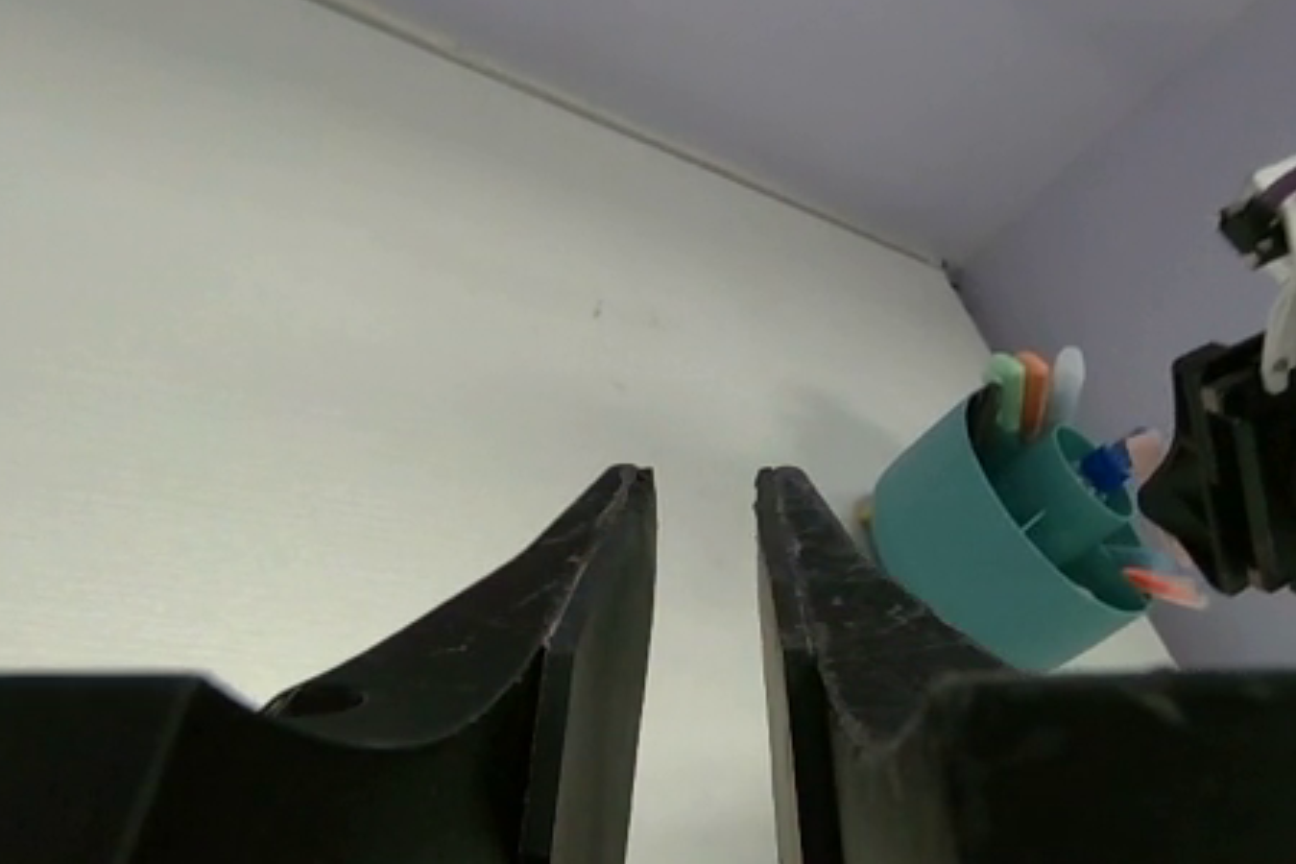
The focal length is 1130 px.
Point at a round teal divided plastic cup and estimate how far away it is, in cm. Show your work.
Location: (1035, 588)
Edges: (914, 446), (1127, 621)
Apparent span = √((1127 − 914)² + (621 − 446)²) = 276 px
Actual span ≈ 14.0 cm
Depth = focal length × actual span / apparent span = 1130 × 14.0 / 276 = 57.3 cm
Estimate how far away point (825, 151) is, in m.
0.91
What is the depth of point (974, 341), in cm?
97.0
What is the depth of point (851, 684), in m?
0.07
